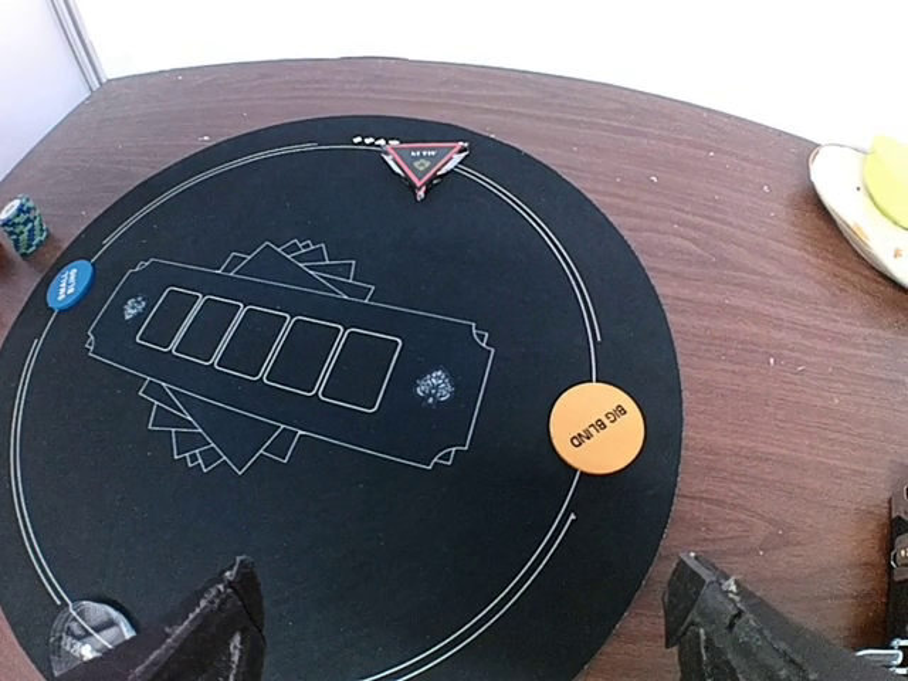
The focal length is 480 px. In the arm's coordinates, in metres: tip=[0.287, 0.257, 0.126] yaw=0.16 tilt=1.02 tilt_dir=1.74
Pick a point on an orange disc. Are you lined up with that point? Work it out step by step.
Orange disc: at (598, 429)
Where the gripper would land, going straight down: (474, 612)
Error right in the image ≈ 0.063 m
Error up in the image ≈ 0.085 m
Image right, in the arm's axes = (cos(yaw), sin(yaw)) = (cos(0.16), sin(0.16)) = (0.987, 0.159)
Image up, in the arm's axes = (-sin(yaw), cos(yaw)) = (-0.159, 0.987)
Move = error right × image right + error up × image up = 0.063 × (0.987, 0.159) + 0.085 × (-0.159, 0.987) = (0.049, 0.094) m
Target = tip + move = (0.287, 0.257) + (0.049, 0.094) = (0.336, 0.351) m
Distance to move = √(0.049² + 0.094²) = 0.106 m
Lined up (within 0.02 m)? 0.106 ≥ 0.02, so no
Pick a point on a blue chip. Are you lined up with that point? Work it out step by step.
Blue chip: at (71, 284)
Where the gripper would land, going straight down: (474, 612)
Error right in the image ≈ -0.310 m
Error up in the image ≈ 0.196 m
Image right, in the arm's axes = (cos(yaw), sin(yaw)) = (cos(0.16), sin(0.16)) = (0.987, 0.159)
Image up, in the arm's axes = (-sin(yaw), cos(yaw)) = (-0.159, 0.987)
Move = error right × image right + error up × image up = -0.310 × (0.987, 0.159) + 0.196 × (-0.159, 0.987) = (-0.337, 0.144) m
Target = tip + move = (0.287, 0.257) + (-0.337, 0.144) = (-0.050, 0.401) m
Distance to move = √((-0.337)² + 0.144²) = 0.366 m
Lined up (within 0.02 m)? 0.366 ≥ 0.02, so no
